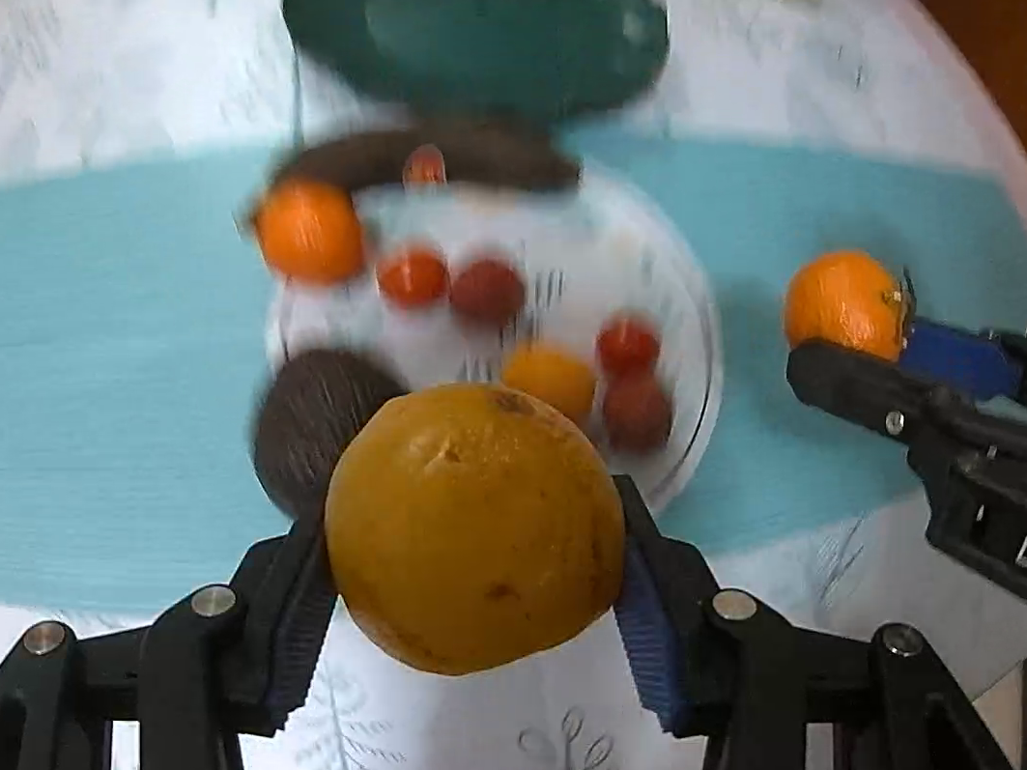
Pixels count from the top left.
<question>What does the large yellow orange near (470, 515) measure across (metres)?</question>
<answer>0.048 m, roughly.</answer>
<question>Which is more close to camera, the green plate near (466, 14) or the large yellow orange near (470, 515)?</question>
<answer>The nearer one is the large yellow orange.</answer>
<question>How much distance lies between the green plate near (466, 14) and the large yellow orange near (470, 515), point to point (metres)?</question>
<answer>About 0.340 m.</answer>
